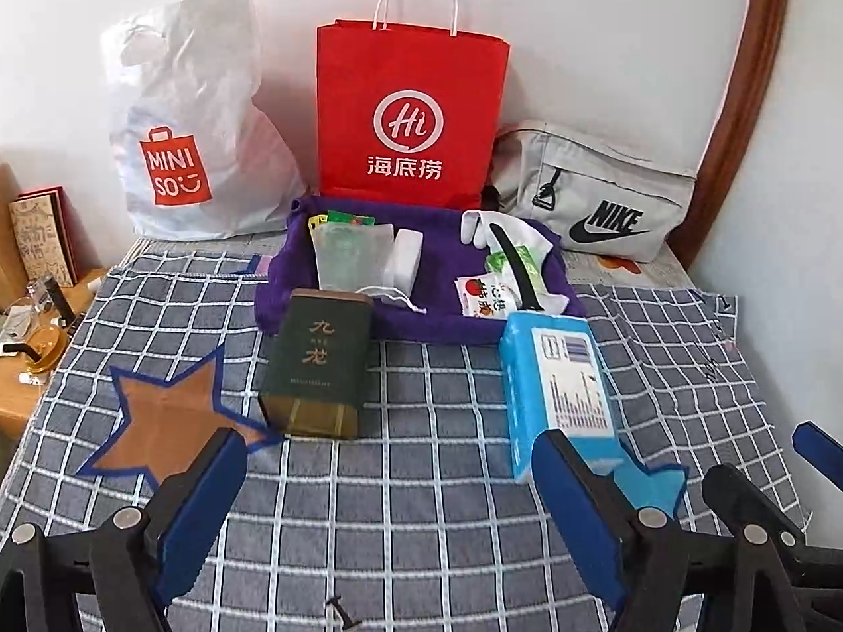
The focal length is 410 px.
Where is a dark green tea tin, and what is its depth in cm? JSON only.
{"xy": [317, 368], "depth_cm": 31.7}
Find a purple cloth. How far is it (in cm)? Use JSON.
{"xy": [277, 302], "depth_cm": 38.8}
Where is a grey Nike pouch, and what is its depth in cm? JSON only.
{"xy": [595, 195], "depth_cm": 50.8}
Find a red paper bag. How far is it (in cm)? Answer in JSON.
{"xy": [410, 109], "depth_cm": 44.8}
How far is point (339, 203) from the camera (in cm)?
53.6
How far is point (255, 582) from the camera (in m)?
0.248
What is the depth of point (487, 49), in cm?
38.9
